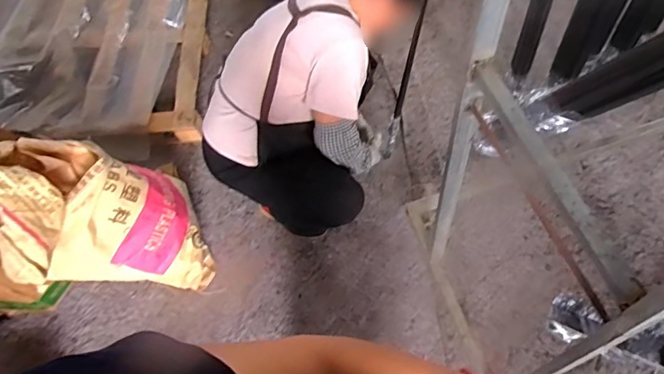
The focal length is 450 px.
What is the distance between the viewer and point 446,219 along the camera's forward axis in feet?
3.491

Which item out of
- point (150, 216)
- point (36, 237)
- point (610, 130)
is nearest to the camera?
point (36, 237)

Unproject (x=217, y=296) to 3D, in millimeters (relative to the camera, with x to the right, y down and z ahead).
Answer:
(-359, 347, 1476)

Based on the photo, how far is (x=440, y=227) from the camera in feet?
3.637

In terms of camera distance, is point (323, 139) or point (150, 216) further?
point (150, 216)

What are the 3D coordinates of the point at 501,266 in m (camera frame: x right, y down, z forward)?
(0.572, 0.267, 1.464)

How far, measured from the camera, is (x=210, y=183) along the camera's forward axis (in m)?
1.649

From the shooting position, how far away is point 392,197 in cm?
157.6

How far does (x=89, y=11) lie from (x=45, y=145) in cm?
91.4

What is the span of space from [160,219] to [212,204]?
30.7 centimetres

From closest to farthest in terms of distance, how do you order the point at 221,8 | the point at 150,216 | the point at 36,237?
the point at 36,237, the point at 150,216, the point at 221,8

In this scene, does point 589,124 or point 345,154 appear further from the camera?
point 589,124

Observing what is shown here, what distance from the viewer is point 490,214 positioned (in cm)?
149.7

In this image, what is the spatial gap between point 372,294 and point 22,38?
1633 millimetres

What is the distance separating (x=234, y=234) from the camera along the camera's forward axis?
158.5 centimetres

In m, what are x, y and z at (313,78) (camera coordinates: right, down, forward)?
(-0.045, -0.273, 1.114)

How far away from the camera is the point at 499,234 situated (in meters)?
1.486

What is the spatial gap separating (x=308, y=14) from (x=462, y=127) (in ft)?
1.714

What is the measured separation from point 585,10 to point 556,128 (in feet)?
1.764

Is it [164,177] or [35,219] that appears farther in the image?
[164,177]

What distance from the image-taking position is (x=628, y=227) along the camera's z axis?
4.730ft

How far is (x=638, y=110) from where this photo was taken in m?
1.635

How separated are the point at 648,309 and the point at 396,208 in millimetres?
1149
